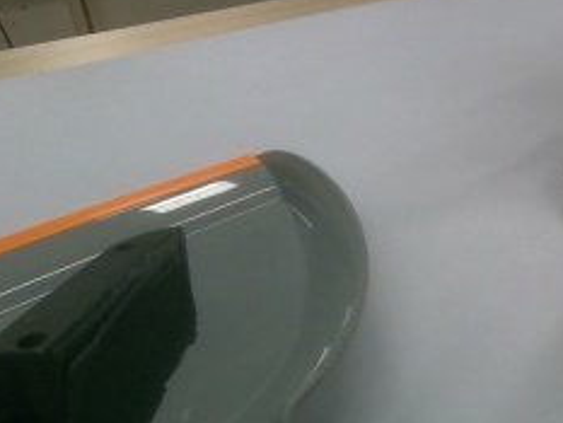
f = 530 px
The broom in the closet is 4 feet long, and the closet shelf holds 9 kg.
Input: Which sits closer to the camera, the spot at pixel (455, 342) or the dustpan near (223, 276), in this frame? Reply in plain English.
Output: The spot at pixel (455, 342) is in front.
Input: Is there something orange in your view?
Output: Yes, an orange strip.
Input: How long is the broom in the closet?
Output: The broom in the closet is 4 feet long.
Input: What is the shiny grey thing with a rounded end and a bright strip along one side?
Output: Probably a dustpan
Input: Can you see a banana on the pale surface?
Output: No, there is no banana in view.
